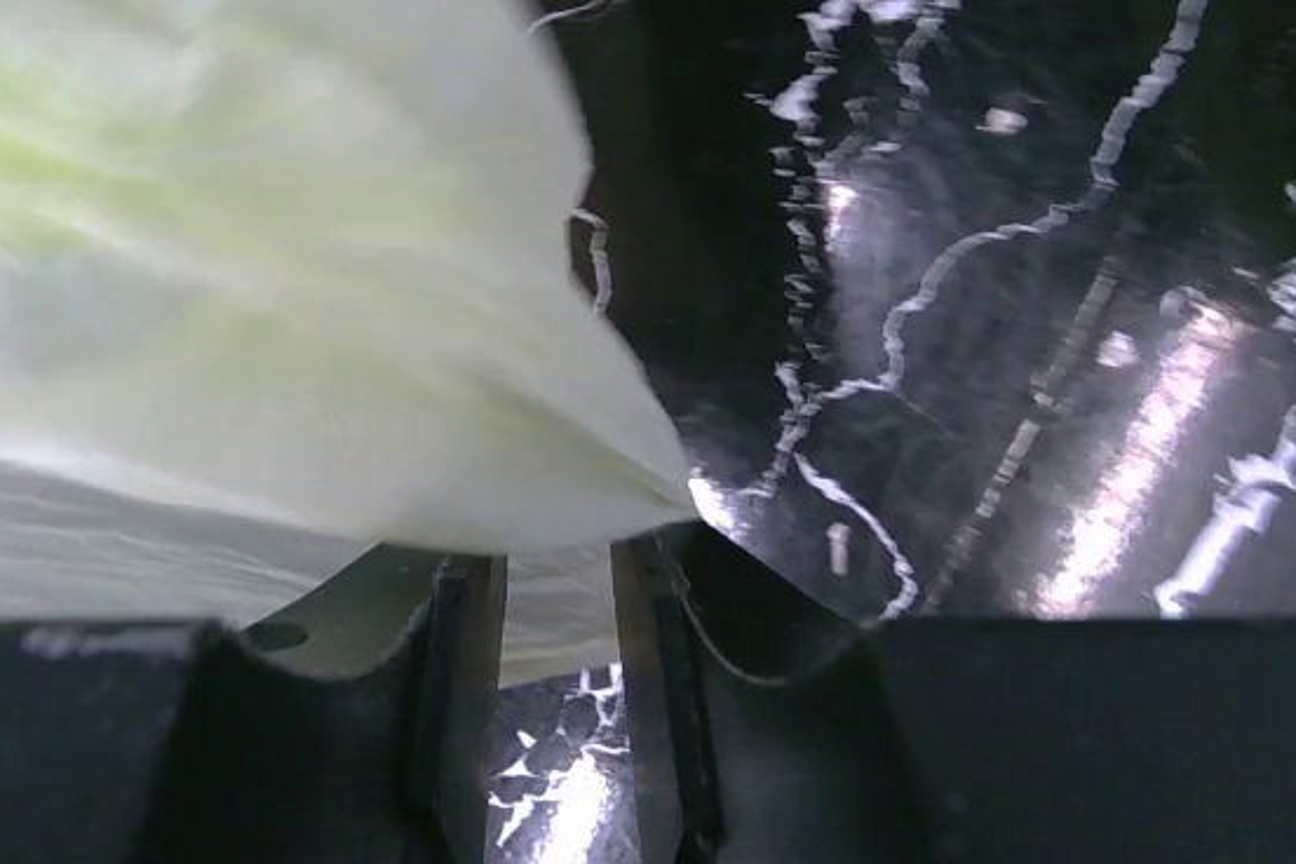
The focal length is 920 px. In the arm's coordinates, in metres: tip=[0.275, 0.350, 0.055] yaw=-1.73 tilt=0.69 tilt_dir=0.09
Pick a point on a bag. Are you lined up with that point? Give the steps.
Bag: at (200, 163)
Where the gripper would land if lowered vertically: (598, 404)
Error right in the image ≈ -0.078 m
Error up in the image ≈ 0.048 m
Image right, in the arm's axes = (cos(yaw), sin(yaw)) = (cos(-1.73), sin(-1.73)) = (-0.159, -0.987)
Image up, in the arm's axes = (-sin(yaw), cos(yaw)) = (0.987, -0.159)
Move = error right · image right + error up · image up = -0.078 · (-0.159, -0.987) + 0.048 · (0.987, -0.159) = (0.060, 0.069) m
Goal = tip + move = (0.275, 0.350) + (0.060, 0.069) = (0.335, 0.419) m
Distance to move = √(0.060² + 0.069²) = 0.091 m
Lined up (within 0.02 m)? 0.091 ≥ 0.02, so no
